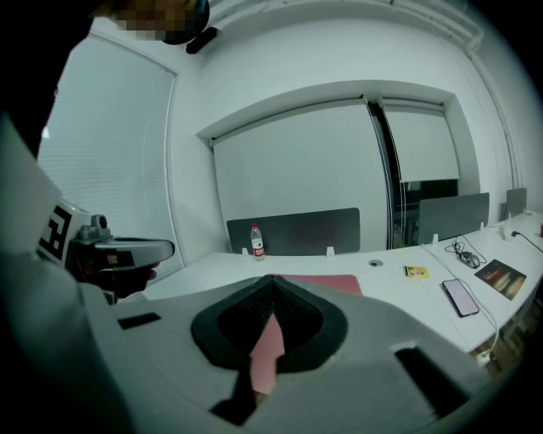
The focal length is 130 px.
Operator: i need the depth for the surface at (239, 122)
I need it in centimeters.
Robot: 86.7 cm.
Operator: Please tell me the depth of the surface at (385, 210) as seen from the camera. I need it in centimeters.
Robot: 66.8 cm, roughly.
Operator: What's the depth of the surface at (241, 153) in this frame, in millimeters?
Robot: Depth: 937 mm.
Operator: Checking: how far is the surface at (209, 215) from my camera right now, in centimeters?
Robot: Looks like 99.9 cm.
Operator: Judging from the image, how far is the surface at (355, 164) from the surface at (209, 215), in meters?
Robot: approx 1.143 m
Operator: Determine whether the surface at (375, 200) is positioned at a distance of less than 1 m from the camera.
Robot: yep
